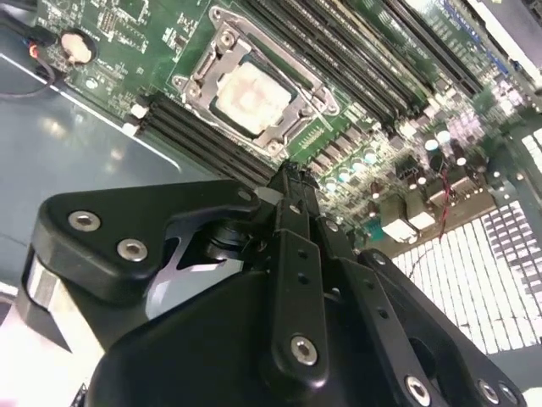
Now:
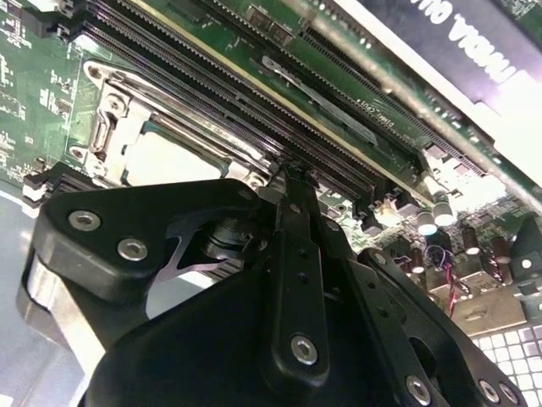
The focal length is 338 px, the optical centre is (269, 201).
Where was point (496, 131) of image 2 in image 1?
[488, 18]
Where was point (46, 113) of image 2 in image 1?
[163, 47]
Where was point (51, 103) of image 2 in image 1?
[171, 39]
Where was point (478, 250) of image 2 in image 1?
[464, 161]
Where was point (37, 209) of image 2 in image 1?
[136, 127]
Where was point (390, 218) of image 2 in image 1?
[409, 129]
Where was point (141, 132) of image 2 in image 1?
[239, 63]
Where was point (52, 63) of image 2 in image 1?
[183, 7]
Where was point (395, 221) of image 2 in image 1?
[412, 132]
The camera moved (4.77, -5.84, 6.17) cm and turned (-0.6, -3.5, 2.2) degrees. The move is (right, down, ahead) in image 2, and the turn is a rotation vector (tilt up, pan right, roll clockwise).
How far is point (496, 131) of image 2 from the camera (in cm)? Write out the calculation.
Same point in image 1: (488, 18)
Lens distortion: small
Without the rotation = (488, 18) rotated by (0.6, 3.5, -2.2) degrees = (512, -4)
Parallax in y = -4 - 131 = -135 px
Pixels from centre = -4 - 201 = -205 px
Depth = (focal length * move down - pixels from centre * move ahead) / parallax = (338 * (-5.84) - (-205) * 6.17) / (-135) = (-1973.92 - (-1264.85)) / (-135) = -709.07 / (-135) = 5.3 cm
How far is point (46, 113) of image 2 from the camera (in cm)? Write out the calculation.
Same point in image 1: (163, 47)
Lens distortion: small
Without the rotation = (163, 47) rotated by (0.6, 3.5, -2.2) degrees = (179, 49)
Parallax in x = 179 - 46 = 133 px
Pixels from centre = 179 - 269 = -90 px
Depth = (focal length * move right - pixels from centre * move ahead) / parallax = (338 * 4.77 - (-90) * 6.17) / 133 = (1612.26 - (-555.3)) / 133 = 2167.56 / 133 = 16.3 cm
